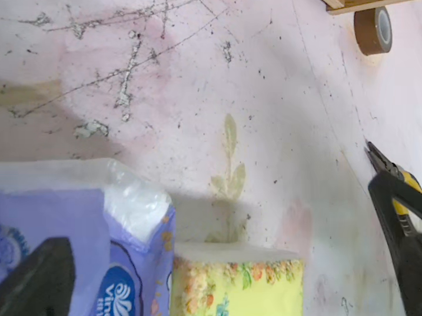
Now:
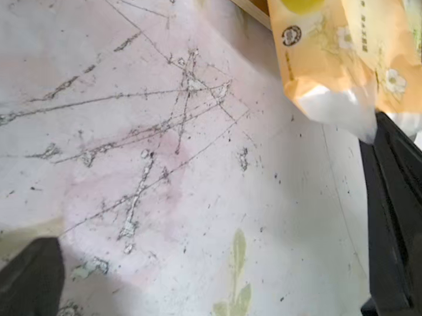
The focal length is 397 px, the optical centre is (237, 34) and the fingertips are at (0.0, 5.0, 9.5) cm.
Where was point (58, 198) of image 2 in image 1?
[54, 62]
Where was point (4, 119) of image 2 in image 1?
out of view
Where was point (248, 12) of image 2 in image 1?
out of view
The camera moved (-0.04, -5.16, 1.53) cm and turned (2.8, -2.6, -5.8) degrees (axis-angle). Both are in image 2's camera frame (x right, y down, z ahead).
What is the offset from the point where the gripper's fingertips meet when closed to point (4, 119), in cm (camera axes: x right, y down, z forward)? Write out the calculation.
Match in image 1: out of view, so can't triangulate
Depth ~ 15.4 cm
Right of the camera ~ -9.0 cm
Down from the camera ~ 3.1 cm
Offset = (right, down, depth) - fingertips = (-9.0, 3.1, 15.4) - (0.0, 5.0, 9.5) = (-9.0, -1.9, 5.9) cm
Would the fingertips close on that exact spot? no
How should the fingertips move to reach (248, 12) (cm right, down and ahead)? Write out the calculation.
Match in image 1: out of view, so can't triangulate
Depth ~ 26.0 cm
Right of the camera = (x - centre x) * depth / focal length = (248 - 237) * 26.0 / 397 = 0.7 cm
Down from the camera = (y - centre y) * depth / focal length = (12 - 34) * 26.0 / 397 = -1.4 cm
Offset = (right, down, depth) - fingertips = (0.7, -1.4, 26.0) - (0.0, 5.0, 9.5) = (0.7, -6.4, 16.5) cm
Would the fingertips close on that exact spot? no
